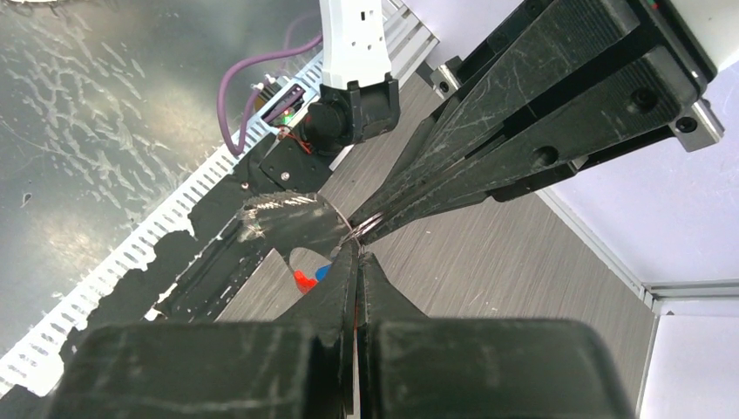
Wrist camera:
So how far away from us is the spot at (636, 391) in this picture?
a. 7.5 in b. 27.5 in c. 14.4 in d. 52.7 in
b
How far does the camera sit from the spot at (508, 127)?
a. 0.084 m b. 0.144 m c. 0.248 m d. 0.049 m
b
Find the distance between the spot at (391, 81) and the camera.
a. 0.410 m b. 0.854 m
a
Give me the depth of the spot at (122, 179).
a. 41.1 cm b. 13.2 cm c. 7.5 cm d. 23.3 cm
a
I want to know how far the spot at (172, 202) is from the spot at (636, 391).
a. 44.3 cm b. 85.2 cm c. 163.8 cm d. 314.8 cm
b
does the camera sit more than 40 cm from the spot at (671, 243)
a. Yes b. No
a
